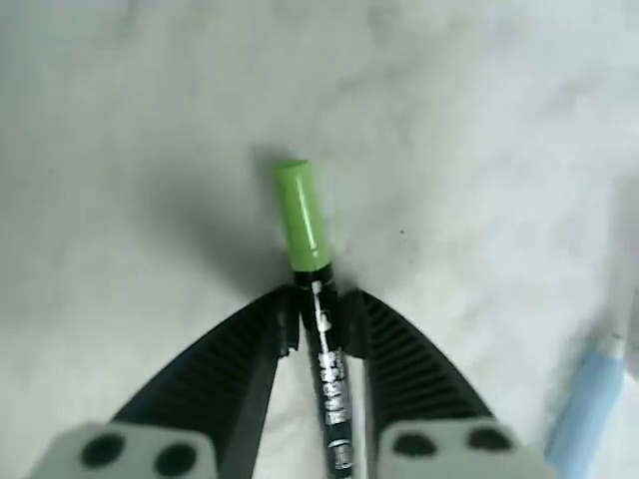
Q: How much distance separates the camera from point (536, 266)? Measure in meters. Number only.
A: 0.148
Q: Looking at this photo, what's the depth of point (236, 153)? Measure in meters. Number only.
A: 0.133
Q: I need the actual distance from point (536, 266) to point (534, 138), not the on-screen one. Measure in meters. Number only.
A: 0.043
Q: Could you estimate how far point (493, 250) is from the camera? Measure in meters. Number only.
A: 0.146
